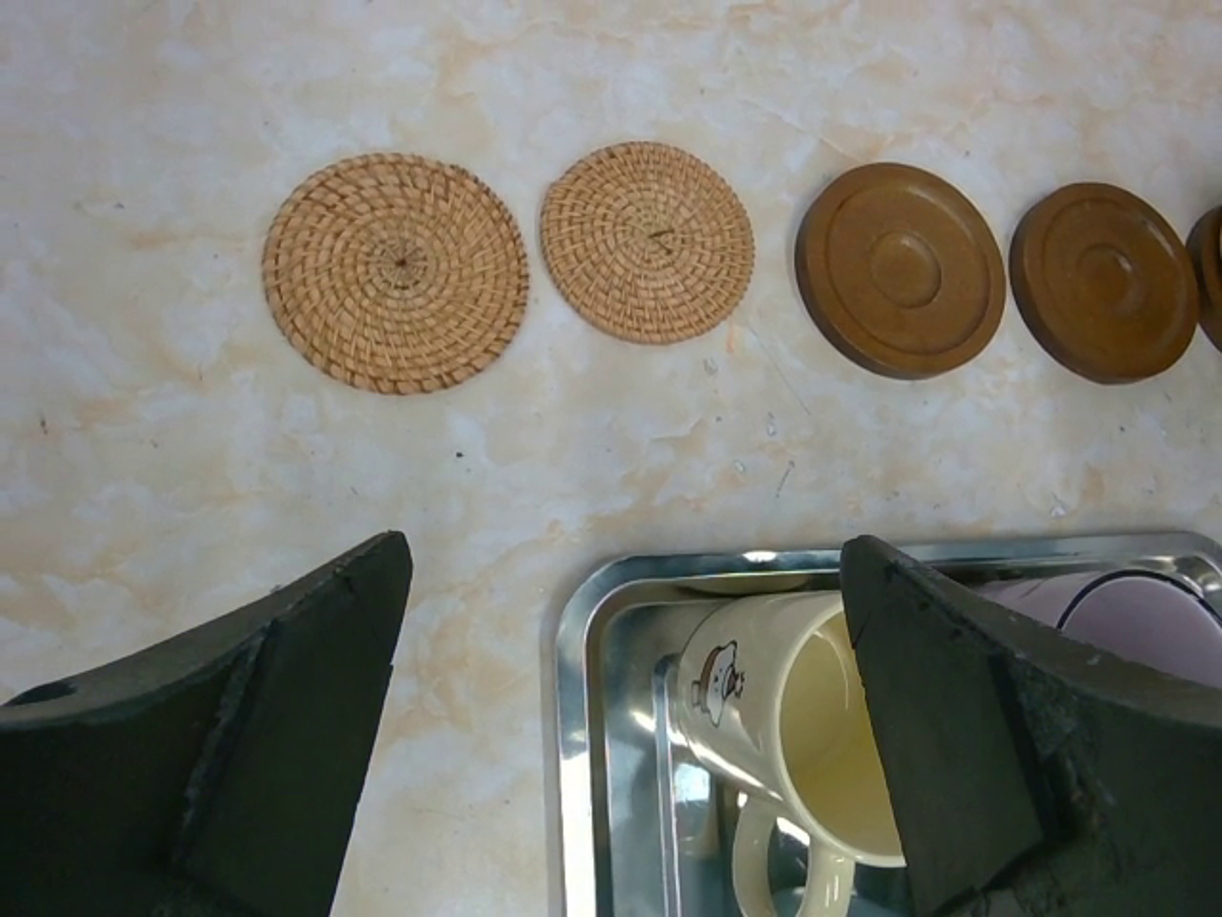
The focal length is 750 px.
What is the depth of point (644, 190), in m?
0.342
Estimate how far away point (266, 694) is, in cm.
9.2
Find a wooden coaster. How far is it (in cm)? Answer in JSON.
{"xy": [898, 258], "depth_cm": 36.3}
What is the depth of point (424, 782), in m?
0.279
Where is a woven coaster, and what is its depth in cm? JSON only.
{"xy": [392, 253], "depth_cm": 31.1}
